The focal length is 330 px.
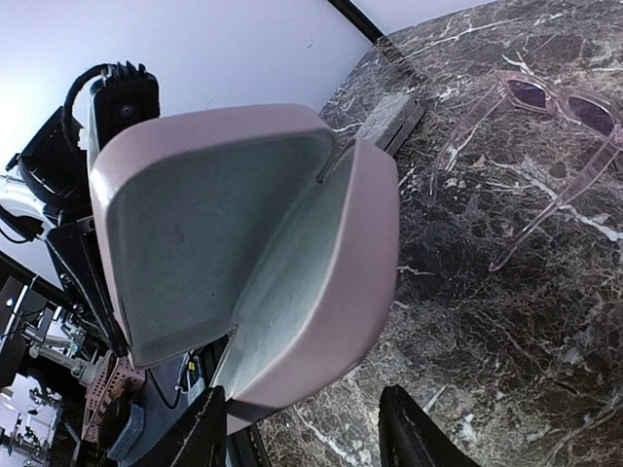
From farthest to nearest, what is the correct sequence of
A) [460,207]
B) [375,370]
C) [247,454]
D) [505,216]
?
1. [247,454]
2. [460,207]
3. [375,370]
4. [505,216]

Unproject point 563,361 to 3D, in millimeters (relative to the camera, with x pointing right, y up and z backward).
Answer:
(155, -75, -146)

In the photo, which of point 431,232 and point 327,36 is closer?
point 431,232

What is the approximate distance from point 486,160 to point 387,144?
14.1 cm

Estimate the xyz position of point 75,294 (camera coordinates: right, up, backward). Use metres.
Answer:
(-0.127, -0.034, -0.155)

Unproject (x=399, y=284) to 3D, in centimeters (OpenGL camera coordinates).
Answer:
(8.8, -4.5, -29.2)

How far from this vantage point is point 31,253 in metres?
0.63

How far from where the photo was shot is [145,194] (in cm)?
6.3

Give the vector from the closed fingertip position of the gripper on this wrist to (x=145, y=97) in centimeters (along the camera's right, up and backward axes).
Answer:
(-8.0, 12.1, -5.3)

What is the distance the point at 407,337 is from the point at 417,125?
0.28m

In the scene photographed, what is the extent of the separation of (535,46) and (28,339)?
50.58 inches

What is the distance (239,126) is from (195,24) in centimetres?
75.5

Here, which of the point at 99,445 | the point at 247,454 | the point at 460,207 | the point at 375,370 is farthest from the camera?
the point at 99,445

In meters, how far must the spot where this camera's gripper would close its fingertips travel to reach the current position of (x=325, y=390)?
0.22

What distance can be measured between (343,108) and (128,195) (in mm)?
638

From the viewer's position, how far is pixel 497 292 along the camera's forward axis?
20.9 centimetres

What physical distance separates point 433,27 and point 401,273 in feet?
1.68

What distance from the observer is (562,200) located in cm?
19.6

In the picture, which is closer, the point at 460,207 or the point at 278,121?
the point at 278,121

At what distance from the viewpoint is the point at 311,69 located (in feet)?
2.47

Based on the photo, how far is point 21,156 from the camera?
179mm

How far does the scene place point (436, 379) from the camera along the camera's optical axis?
8.27 inches

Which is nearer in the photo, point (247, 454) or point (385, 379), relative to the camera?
point (385, 379)

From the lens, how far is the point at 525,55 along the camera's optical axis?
0.29 m

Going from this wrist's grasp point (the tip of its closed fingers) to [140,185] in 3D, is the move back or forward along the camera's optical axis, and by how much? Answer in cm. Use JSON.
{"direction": "back", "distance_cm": 3.3}

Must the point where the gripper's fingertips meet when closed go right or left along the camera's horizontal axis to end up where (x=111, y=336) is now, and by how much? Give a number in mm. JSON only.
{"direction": "left", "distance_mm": 81}

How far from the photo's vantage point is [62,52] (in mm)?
536
